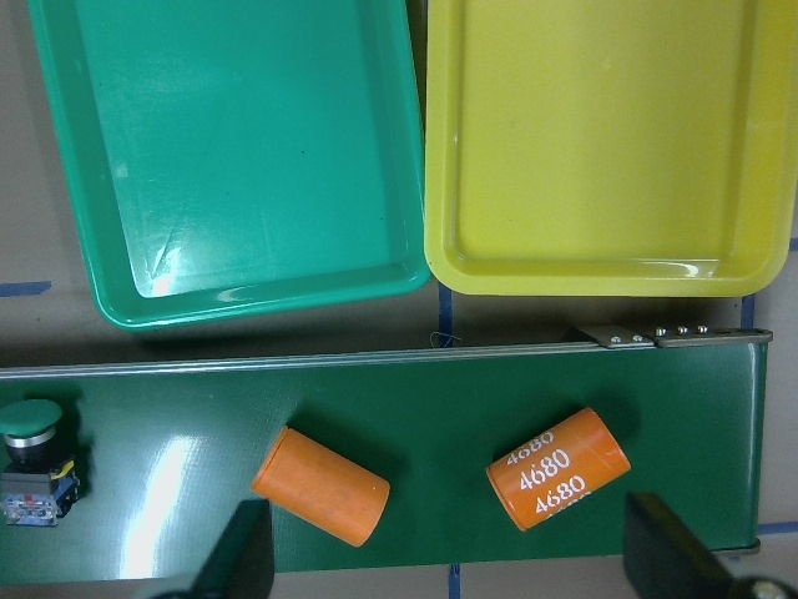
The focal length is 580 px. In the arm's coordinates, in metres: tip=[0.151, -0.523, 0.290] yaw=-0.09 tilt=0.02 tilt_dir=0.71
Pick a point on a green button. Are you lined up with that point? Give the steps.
Green button: pixel (23, 418)
Going straight down, the gripper lands at: (416, 352)
Offset right in the image ~ -0.257 m
Offset up in the image ~ -0.034 m
Image right, in the arm's axes = (cos(yaw), sin(yaw)) = (cos(-0.09), sin(-0.09)) = (0.996, -0.090)
Image up, in the arm's axes = (-sin(yaw), cos(yaw)) = (0.090, 0.996)
Move = offset right * image right + offset up * image up = -0.257 * (0.996, -0.090) + (-0.034) * (0.090, 0.996) = (-0.259, -0.011) m
New position = tip + move = (0.151, -0.523) + (-0.259, -0.011) = (-0.108, -0.534) m
Length of the move = sqrt((-0.259)**2 + (-0.011)**2) = 0.259 m
Lined up (within 0.02 m)? 0.259 >= 0.02, so no
